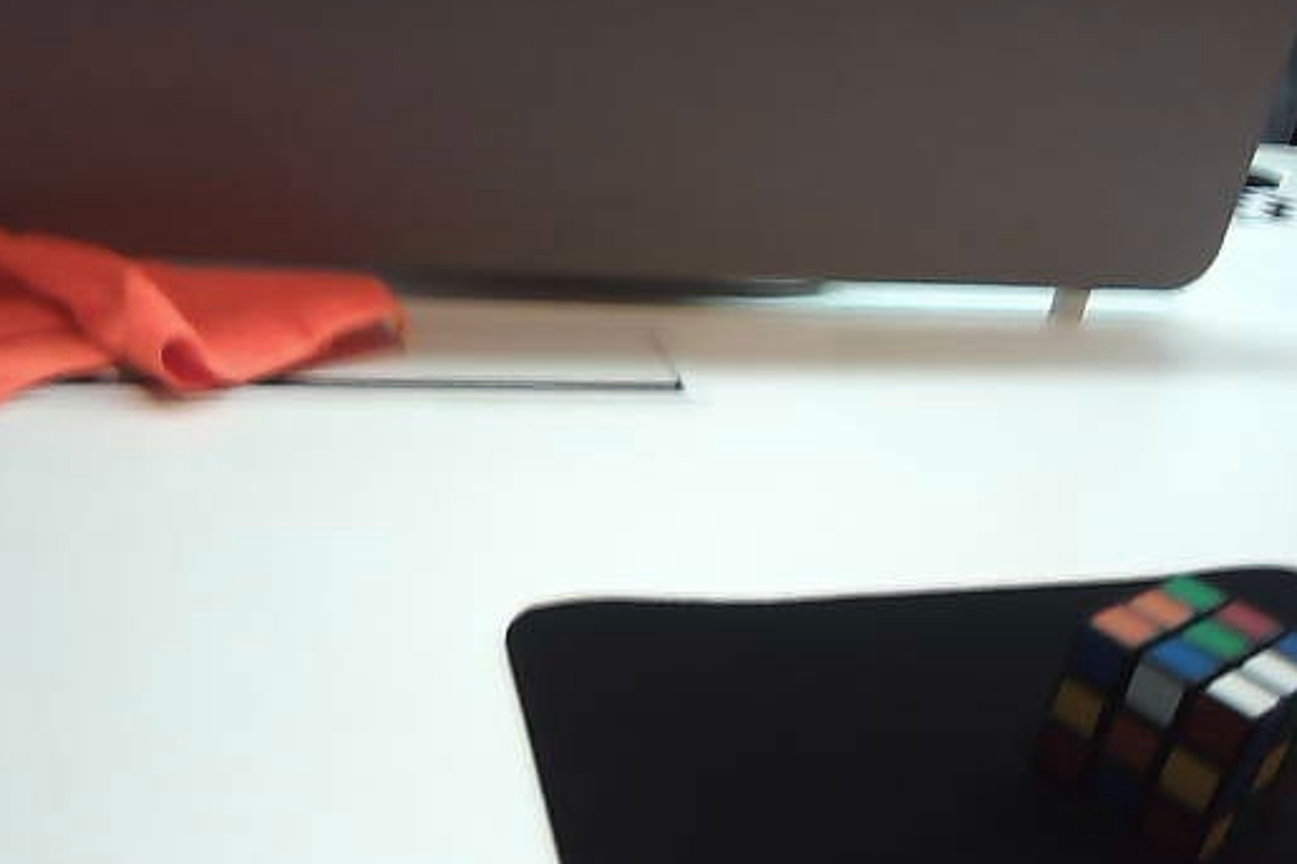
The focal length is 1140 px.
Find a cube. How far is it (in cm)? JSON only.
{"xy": [1187, 699], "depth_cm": 32.5}
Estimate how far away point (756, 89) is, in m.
0.665
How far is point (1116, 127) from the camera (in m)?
0.735
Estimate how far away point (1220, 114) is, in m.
0.748
